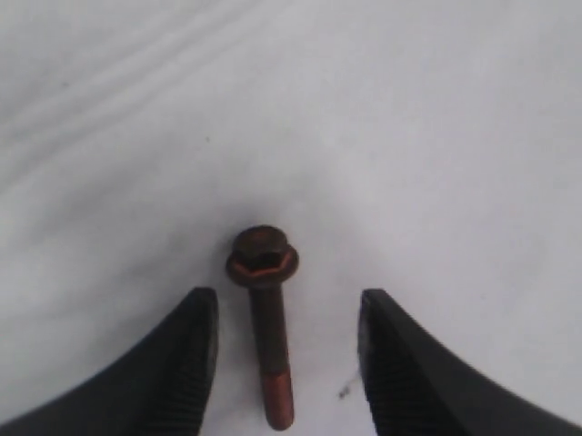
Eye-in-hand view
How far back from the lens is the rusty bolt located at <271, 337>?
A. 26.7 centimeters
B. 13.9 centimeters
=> B
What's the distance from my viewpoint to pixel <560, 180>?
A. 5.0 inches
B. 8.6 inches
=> B
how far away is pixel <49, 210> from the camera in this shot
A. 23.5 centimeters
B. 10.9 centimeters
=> B
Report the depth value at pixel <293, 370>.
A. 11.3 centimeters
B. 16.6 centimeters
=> B
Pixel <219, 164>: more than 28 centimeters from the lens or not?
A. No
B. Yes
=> A
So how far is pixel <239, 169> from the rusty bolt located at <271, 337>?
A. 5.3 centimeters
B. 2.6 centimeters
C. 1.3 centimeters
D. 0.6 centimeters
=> A
